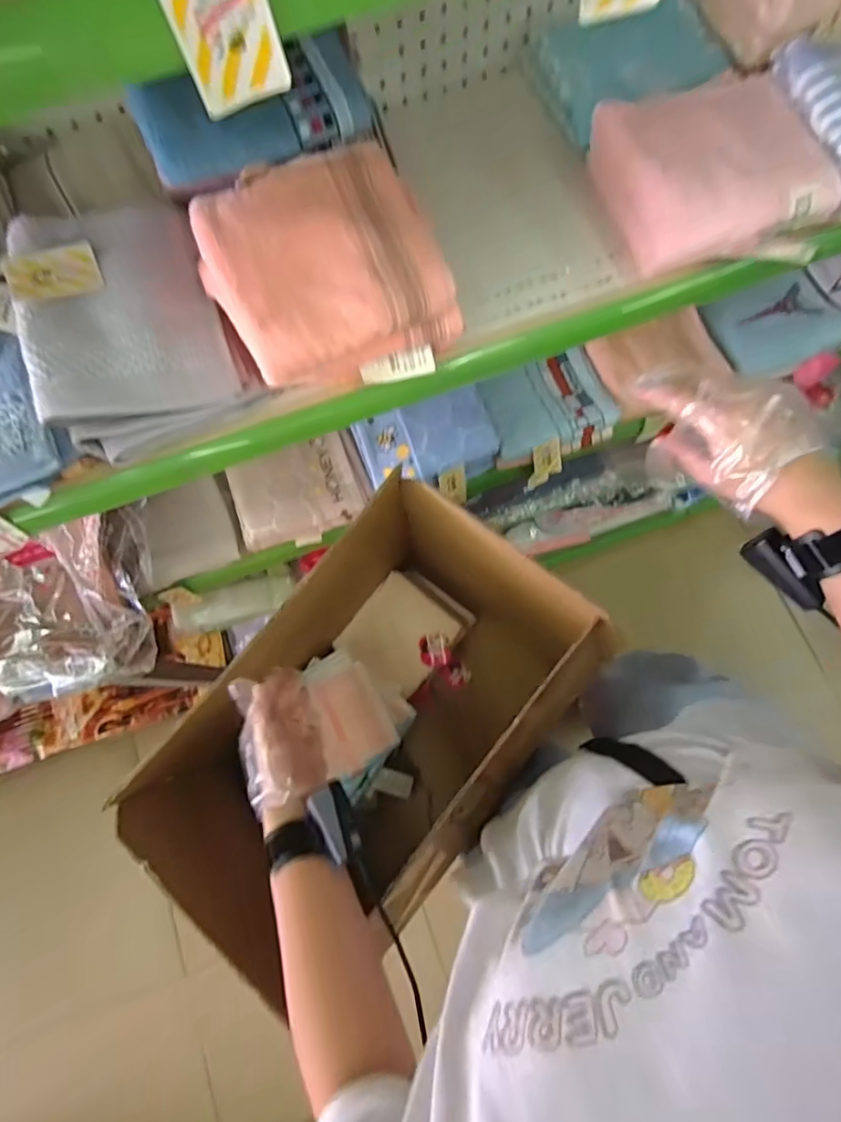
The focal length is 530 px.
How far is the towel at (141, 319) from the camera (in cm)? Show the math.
Edge pixels: (23, 216), (135, 458)
Physical size ≈ 23.5 cm
Apparent size = sqrt((135 - 23)^2 + (458 - 216)^2) = 267 px
Distance from the camera = focal length * physical size / apparent size = 530 * 23.5 / 267 = 46.6 cm
